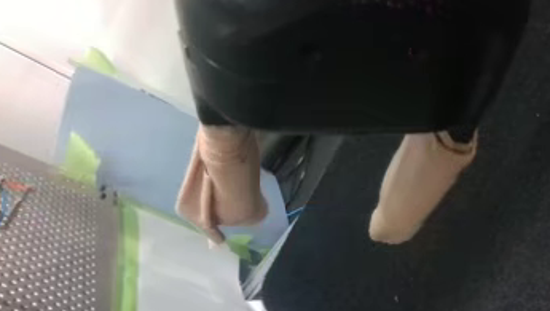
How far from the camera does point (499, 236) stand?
67.7 centimetres

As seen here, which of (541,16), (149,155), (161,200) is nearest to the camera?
(541,16)

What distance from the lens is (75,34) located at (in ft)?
4.529

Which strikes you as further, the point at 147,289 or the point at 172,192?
the point at 172,192

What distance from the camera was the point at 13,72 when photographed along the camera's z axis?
4.226 ft

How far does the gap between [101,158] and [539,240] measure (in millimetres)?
911

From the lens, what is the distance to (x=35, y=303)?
2.106 feet

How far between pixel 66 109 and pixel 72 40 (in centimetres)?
28.6

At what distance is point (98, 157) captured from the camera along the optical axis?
104.0cm

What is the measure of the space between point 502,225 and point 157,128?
3.133 feet

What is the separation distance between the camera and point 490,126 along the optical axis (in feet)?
2.522

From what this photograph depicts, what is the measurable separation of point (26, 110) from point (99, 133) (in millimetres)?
288

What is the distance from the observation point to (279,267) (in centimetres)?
100.0

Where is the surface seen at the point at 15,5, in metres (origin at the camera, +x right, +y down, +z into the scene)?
(-0.666, -0.384, 1.298)

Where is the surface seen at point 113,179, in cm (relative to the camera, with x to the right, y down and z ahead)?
(-35.7, 5.4, 109.4)

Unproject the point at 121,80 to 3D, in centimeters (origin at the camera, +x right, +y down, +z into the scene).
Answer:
(-44.4, -21.7, 144.8)

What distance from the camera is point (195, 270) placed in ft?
3.143

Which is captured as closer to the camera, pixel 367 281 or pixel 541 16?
pixel 541 16

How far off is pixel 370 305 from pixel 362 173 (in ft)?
0.859

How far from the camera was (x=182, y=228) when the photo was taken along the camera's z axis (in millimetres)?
1075

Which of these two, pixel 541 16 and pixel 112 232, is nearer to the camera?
pixel 541 16

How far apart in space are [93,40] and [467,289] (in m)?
1.186

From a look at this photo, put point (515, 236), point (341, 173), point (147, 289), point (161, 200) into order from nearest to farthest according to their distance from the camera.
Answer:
point (515, 236), point (147, 289), point (341, 173), point (161, 200)
